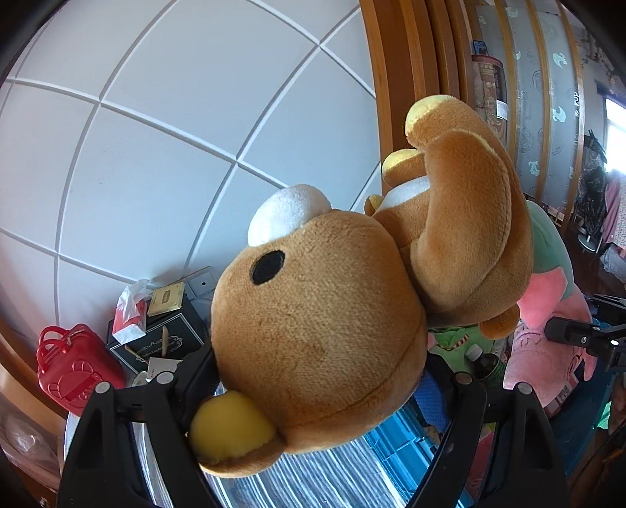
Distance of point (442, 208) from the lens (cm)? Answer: The depth is 6.4 centimeters.
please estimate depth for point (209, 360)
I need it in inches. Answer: Roughly 3.4 inches.
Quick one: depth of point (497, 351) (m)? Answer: Roughly 0.327 meters from the viewpoint.
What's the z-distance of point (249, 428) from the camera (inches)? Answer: 2.5 inches, roughly.
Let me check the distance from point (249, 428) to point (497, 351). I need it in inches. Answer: I get 18.1 inches.
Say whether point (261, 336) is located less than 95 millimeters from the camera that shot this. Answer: yep
